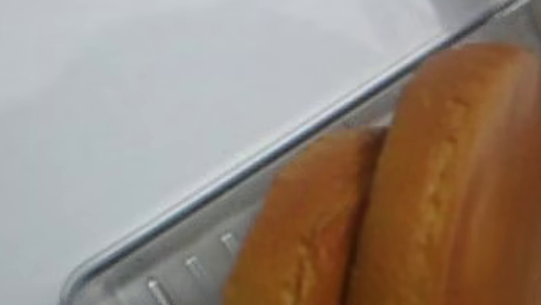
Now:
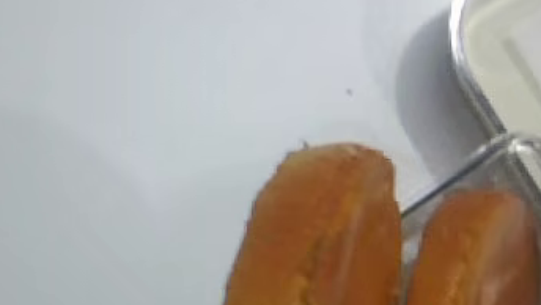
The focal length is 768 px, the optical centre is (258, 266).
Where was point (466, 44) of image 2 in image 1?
out of view
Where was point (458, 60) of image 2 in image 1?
out of view
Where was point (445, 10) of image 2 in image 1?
out of view
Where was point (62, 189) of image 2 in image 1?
out of view
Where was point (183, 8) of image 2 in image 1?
out of view
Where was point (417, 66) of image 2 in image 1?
out of view
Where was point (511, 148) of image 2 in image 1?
out of view
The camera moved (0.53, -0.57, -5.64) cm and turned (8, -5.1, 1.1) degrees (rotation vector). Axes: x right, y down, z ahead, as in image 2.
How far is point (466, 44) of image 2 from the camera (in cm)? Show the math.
Same point in image 1: out of view, so can't triangulate
Depth ~ 26.7 cm
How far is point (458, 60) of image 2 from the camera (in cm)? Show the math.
Same point in image 1: out of view, so can't triangulate
Depth ~ 24.7 cm
